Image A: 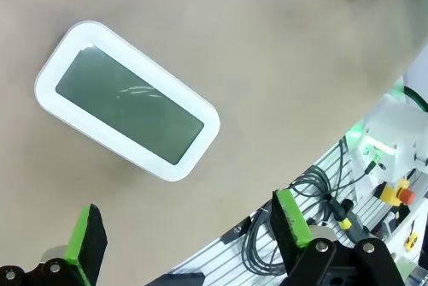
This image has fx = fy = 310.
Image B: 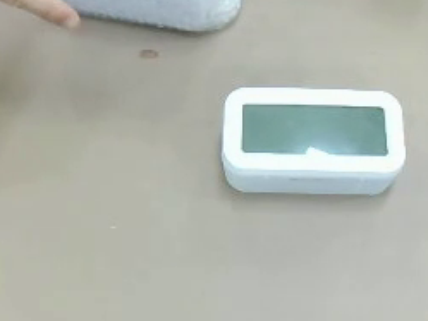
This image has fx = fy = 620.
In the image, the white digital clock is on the right.
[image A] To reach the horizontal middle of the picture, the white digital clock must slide right.
